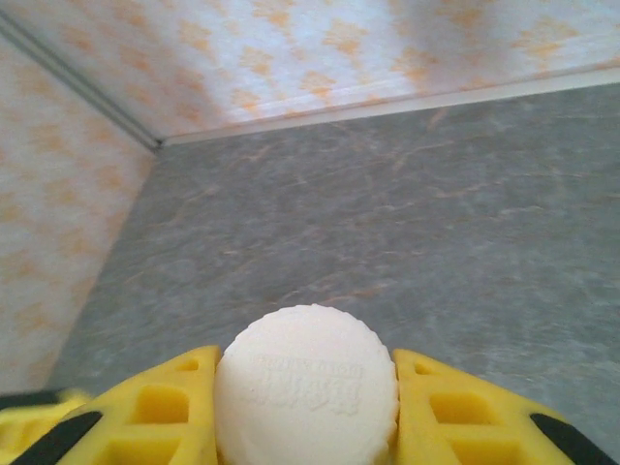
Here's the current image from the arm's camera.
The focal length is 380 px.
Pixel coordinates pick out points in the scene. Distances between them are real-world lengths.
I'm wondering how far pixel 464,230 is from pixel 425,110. roughly 18.2 cm
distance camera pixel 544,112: roughly 40.5 cm
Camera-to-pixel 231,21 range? roughly 49.8 cm
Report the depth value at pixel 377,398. roughly 7.0 cm
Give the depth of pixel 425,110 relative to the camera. roughly 48.4 cm
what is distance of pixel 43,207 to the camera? roughly 65.0 cm
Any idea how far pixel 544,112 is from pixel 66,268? roughly 77.9 cm
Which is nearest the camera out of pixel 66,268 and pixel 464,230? pixel 464,230
